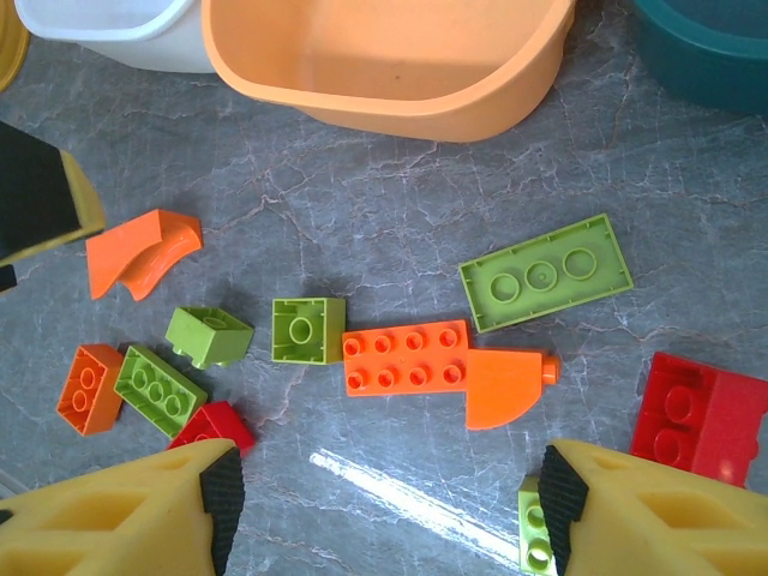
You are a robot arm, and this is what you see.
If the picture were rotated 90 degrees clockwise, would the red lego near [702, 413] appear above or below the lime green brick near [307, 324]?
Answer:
below
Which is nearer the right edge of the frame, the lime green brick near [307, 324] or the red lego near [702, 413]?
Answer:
the red lego
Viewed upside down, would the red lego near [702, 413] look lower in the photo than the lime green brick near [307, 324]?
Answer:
no
